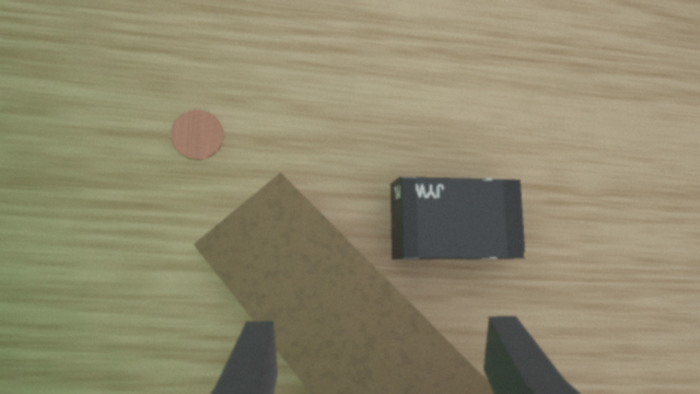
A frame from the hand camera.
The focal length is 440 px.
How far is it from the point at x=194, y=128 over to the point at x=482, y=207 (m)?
0.13
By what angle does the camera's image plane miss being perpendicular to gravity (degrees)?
12
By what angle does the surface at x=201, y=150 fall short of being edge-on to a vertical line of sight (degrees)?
90
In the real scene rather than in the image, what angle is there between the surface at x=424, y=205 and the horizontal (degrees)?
0
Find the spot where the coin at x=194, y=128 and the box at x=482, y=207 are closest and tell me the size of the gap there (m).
0.08
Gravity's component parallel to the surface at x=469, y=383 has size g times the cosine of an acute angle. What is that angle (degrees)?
68
